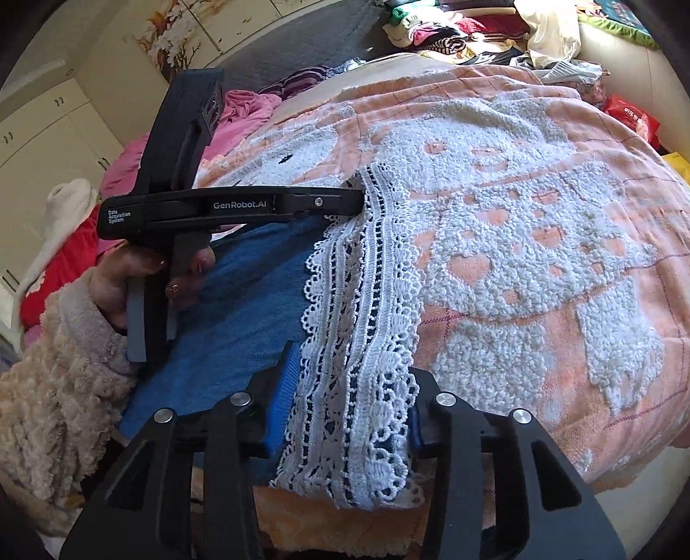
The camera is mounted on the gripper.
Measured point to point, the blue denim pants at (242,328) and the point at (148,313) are 8.0 centimetres apart.
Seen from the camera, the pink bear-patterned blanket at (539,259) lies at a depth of 10.9 centimetres.
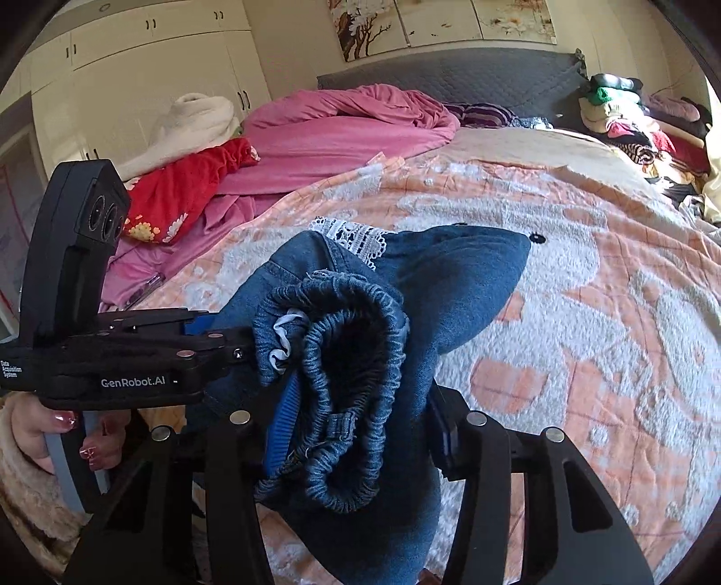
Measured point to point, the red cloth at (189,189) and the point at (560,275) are 72.2 centimetres apart.
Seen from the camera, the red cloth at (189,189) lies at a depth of 53.2 centimetres.
